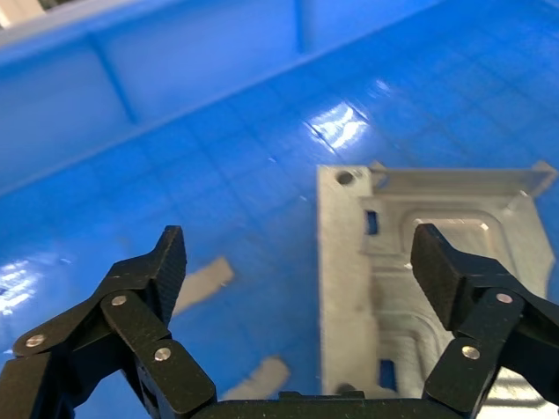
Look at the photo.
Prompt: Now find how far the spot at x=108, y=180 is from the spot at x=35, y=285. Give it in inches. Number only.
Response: 4

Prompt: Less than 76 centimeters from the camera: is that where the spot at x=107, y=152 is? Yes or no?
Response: Yes.

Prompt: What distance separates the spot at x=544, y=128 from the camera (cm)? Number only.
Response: 34

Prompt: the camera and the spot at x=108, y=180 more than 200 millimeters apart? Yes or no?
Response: Yes.

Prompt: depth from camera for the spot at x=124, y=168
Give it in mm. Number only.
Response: 347

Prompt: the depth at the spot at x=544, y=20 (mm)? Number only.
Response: 431

